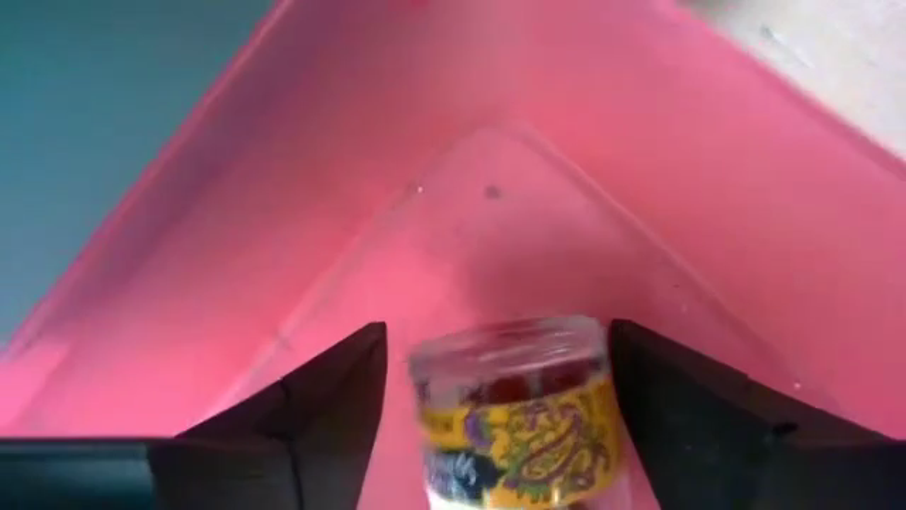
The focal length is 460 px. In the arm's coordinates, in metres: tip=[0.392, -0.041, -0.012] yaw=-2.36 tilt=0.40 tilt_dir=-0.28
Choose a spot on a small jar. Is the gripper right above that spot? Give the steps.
Small jar: at (517, 411)
Going straight down, the gripper lands at: (499, 339)
Error right in the picture ≈ 0.006 m
Error up in the picture ≈ -0.008 m
Picture right, in the arm's axes = (cos(yaw), sin(yaw)) = (cos(-2.36), sin(-2.36)) = (-0.710, -0.704)
Picture up, in the arm's axes = (-sin(yaw), cos(yaw)) = (0.704, -0.710)
Move = error right · picture right + error up · picture up = 0.006 · (-0.710, -0.704) + (-0.008) · (0.704, -0.710) = (-0.010, 0.001) m
Target = tip + move = (0.392, -0.041) + (-0.010, 0.001) = (0.382, -0.040) m
Length of the move = √((-0.010)² + 0.001²) = 0.010 m
Lined up (within 0.02 m)? 0.010 < 0.02, so yes
